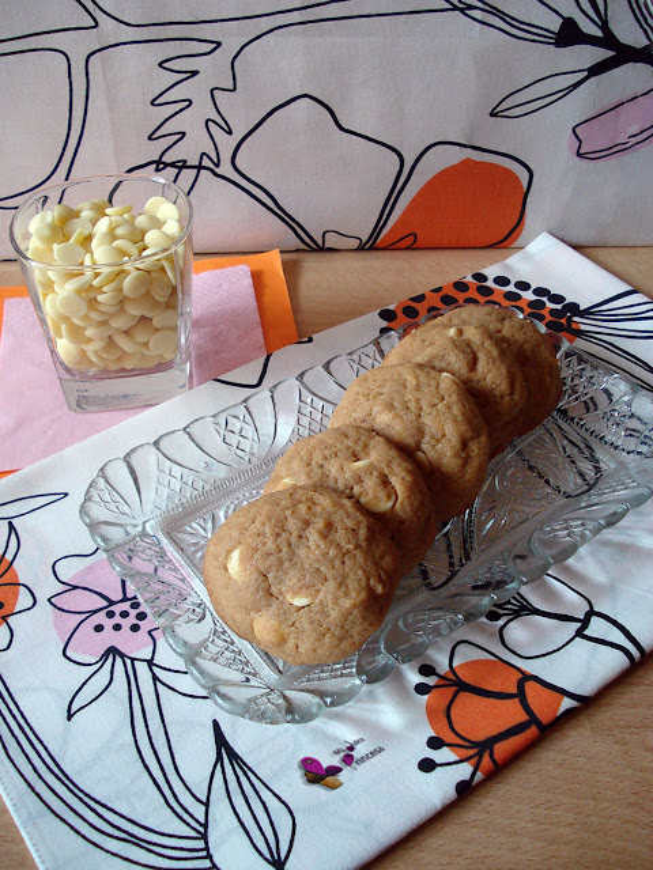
Operator: Nearer to camera: the cookie seen at (302, 574), or the clear drinking glass?
Robot: The cookie.
Operator: i need the depth for the stack of cookies
(in centimetres)
Robot: 44.5 cm.
Operator: Is the surface at (123, 613) less than 20 cm away from where the picture was taken? Write 1 for yes and 0 for no.
Robot: 0
Operator: Give me the range from the camera to the surface at (422, 585). (in centimetres)
Robot: 47.9 cm.
Operator: What distance separates the surface at (512, 670) from the camera, in centimetres?
Robot: 45.7 cm.
Operator: Give me the depth of the surface at (362, 687). (in centimetres)
Robot: 44.3 cm.
